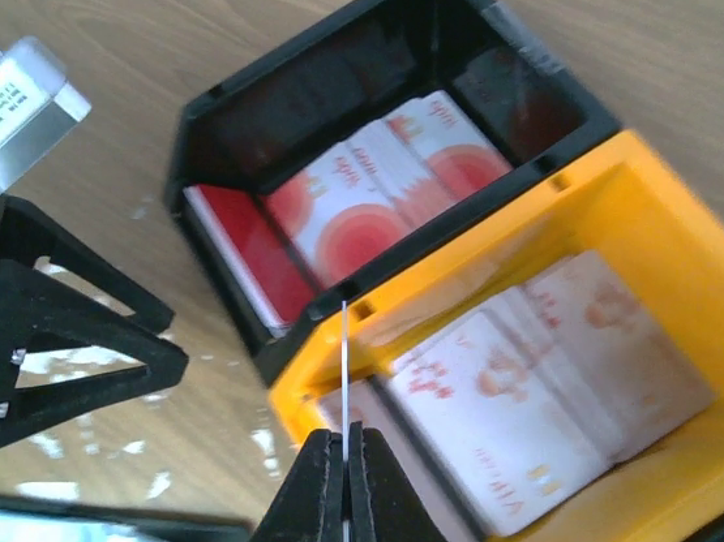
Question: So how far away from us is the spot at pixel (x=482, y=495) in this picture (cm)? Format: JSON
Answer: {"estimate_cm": 22.5}

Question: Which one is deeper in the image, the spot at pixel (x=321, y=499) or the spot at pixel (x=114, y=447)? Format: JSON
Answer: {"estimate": "spot at pixel (x=114, y=447)"}

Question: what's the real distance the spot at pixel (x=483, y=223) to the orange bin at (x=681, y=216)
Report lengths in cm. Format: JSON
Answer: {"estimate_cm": 7.2}

